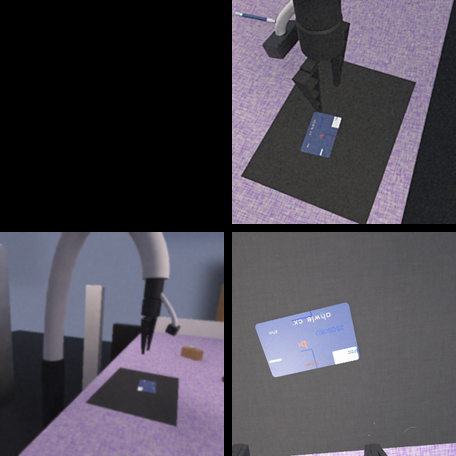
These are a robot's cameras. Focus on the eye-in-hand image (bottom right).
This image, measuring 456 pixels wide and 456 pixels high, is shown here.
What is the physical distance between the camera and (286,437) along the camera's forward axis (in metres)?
0.22

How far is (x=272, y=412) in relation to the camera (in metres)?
0.21

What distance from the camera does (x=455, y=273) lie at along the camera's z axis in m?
0.18

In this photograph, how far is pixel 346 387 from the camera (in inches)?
8.04

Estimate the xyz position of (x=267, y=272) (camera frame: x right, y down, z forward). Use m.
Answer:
(-0.064, -0.059, 0.169)

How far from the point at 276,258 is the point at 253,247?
2.0 centimetres

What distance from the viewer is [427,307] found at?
0.18 m

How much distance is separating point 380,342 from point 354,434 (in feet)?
0.35

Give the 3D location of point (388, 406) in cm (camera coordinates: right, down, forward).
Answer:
(4.5, 6.5, 21.3)

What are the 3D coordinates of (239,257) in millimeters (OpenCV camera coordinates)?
(-85, -70, 165)

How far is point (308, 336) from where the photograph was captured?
0.19 metres

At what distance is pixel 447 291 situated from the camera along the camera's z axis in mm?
182

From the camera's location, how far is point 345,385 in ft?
0.67

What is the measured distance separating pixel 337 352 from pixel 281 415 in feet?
0.30

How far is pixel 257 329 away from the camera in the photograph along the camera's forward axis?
182mm
